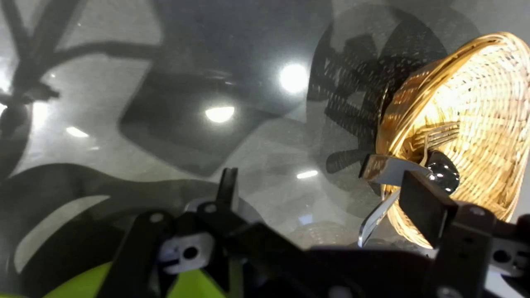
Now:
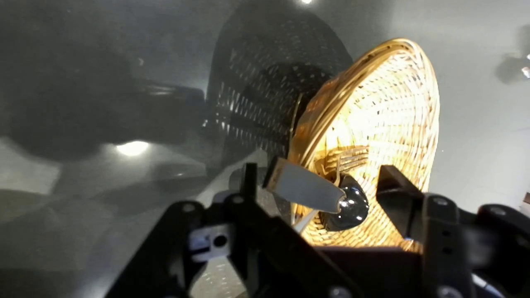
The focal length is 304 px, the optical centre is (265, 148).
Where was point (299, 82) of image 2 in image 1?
[385, 73]
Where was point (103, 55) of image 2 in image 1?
[235, 84]
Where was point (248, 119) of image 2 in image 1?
[340, 112]
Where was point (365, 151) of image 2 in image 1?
[455, 127]
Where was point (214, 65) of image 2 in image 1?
[312, 74]
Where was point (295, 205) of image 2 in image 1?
[384, 185]
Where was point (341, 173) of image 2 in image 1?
[429, 149]
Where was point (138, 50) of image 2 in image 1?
[257, 76]
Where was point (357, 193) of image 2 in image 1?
[446, 167]
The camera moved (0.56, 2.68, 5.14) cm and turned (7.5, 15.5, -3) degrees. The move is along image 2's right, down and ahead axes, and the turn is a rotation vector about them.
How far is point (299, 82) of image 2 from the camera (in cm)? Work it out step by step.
Match in image 1: (385, 73)
Lens distortion: small
Corrected for the turn = (385, 73) rotated by (-7.5, -15.5, 3) degrees = (298, 122)
Parallax in y = 122 - 82 = 40 px
Pixels from centre = 122 - 148 = -26 px
Depth = (focal length * move down - pixels from centre * move ahead) / parallax = (304 * 2.68 - (-26) * 5.14) / 40 = (814.72 - (-133.64)) / 40 = 948.36 / 40 = 23.7 cm
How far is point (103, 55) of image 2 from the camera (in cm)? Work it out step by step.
Match in image 1: (235, 84)
Lens distortion: small
Corrected for the turn = (235, 84) rotated by (-7.5, -15.5, 3) degrees = (152, 118)
Parallax in y = 118 - 55 = 63 px
Pixels from centre = 118 - 148 = -30 px
Depth = (focal length * move down - pixels from centre * move ahead) / parallax = (304 * 2.68 - (-30) * 5.14) / 63 = (814.72 - (-154.2)) / 63 = 968.92 / 63 = 15.4 cm
